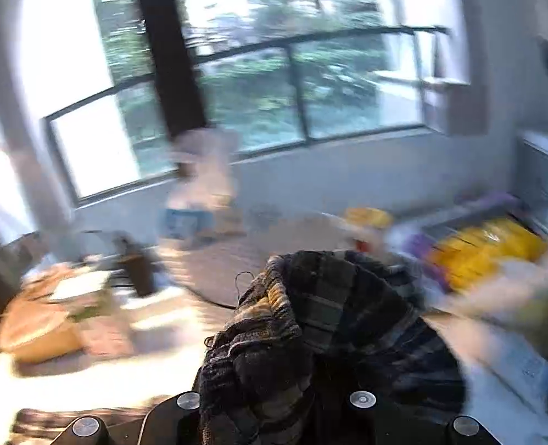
[request] Depth estimate for pixel (320, 85), please. (in m) Round it.
[reply] 1.8 m
[request] Depth estimate for pixel (29, 91), please. (in m) Round it.
[reply] 1.6 m
[request] Depth estimate for pixel (510, 248), please. (in m) Round it.
[reply] 0.3 m
[request] Depth estimate for pixel (137, 386), please. (in m) Round it.
[reply] 0.3 m
[request] Depth estimate for pixel (459, 167), please. (in m) Round it.
[reply] 1.8 m
[request] Depth estimate for pixel (365, 32), please. (in m) Round it.
[reply] 1.7 m
[request] Estimate how far from the lens pixel (26, 393) is. (in m) Round it.
[reply] 0.3 m
[request] Pixel (26, 393) is how far from pixel (459, 167)? (in m) Round it.
[reply] 2.2 m
